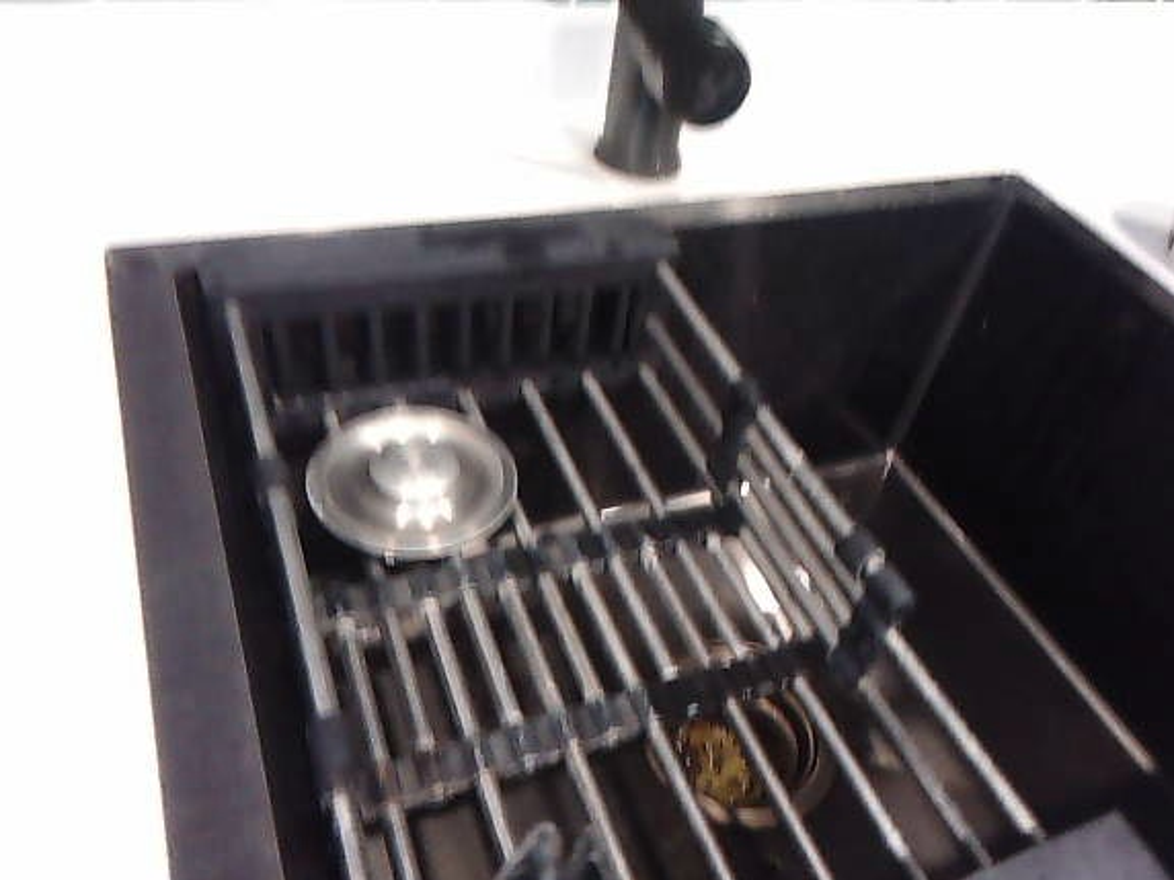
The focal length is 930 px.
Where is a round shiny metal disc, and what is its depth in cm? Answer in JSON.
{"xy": [413, 483], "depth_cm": 38.8}
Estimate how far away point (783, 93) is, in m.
0.60
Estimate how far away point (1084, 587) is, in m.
0.55
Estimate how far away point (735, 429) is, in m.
0.40
